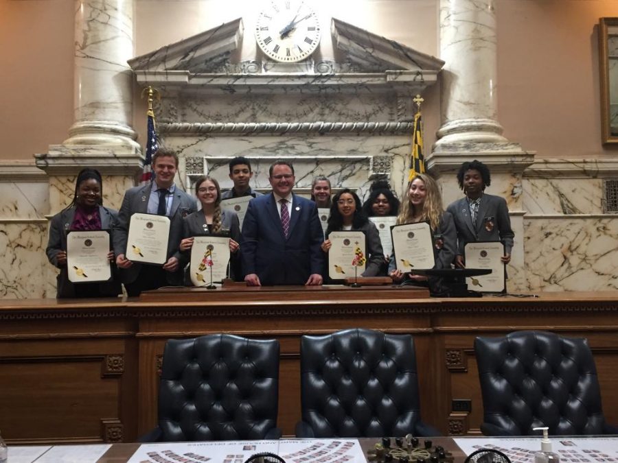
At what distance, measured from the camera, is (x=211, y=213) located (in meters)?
4.65

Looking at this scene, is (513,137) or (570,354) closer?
(570,354)

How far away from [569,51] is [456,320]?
518cm

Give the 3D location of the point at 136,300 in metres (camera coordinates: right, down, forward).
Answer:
(-1.11, 0.44, 3.77)

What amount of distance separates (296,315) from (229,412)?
935 mm

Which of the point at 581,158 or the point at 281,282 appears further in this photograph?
the point at 581,158

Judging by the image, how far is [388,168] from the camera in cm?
695

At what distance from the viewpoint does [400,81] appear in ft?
22.6

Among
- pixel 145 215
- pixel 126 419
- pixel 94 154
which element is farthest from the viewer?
pixel 94 154

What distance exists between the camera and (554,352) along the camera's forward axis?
2.74 meters

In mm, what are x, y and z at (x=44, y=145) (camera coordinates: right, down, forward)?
(-3166, -1038, 7004)

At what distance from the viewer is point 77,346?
11.2ft

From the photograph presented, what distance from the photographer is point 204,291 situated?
3.59 m

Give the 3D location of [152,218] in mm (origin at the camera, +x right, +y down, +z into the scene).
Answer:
(-1156, -96, 4305)

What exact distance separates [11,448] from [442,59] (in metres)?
6.28

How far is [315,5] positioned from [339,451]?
626cm

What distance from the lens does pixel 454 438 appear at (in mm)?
2170

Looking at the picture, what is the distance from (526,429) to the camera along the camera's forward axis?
8.56ft

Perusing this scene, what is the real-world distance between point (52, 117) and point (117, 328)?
4523mm

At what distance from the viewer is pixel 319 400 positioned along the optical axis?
105 inches

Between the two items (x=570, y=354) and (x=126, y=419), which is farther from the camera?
(x=126, y=419)

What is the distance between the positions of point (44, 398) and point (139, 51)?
5.00 m

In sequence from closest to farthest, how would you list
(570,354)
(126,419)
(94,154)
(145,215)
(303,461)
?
(303,461), (570,354), (126,419), (145,215), (94,154)
